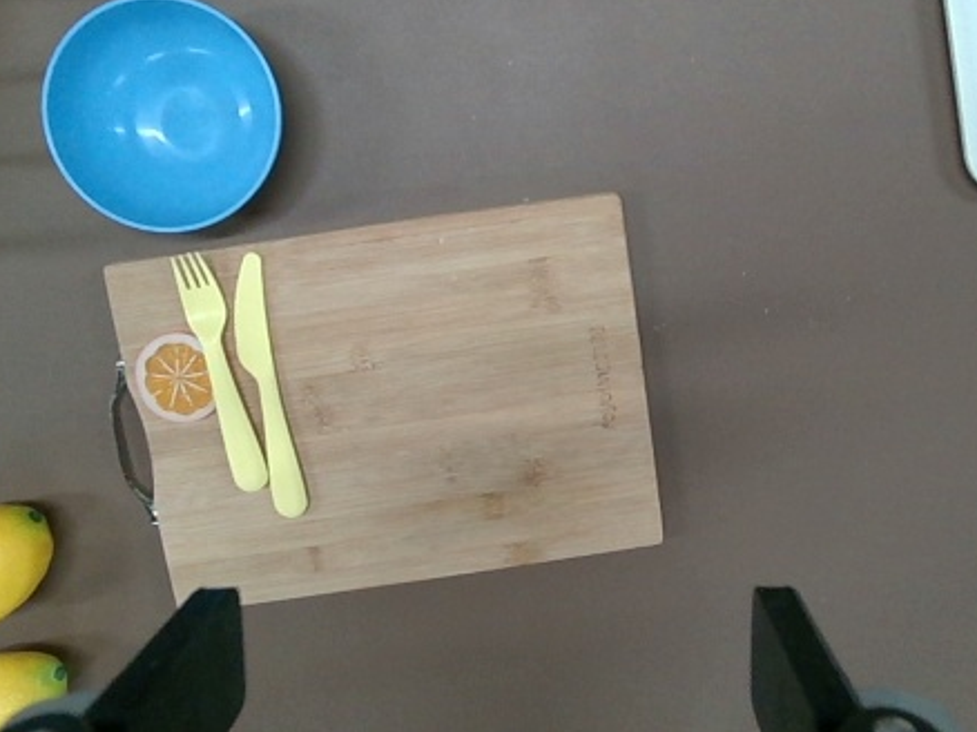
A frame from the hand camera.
<question>To set a cup down right next to the orange at column 172, row 371, which side of the image should it go on, left or right?</question>
<answer>left</answer>
<question>After a vertical flip (top swapped with bottom), which half of the image would the orange at column 172, row 371 be in, right or left?</question>
<answer>left</answer>
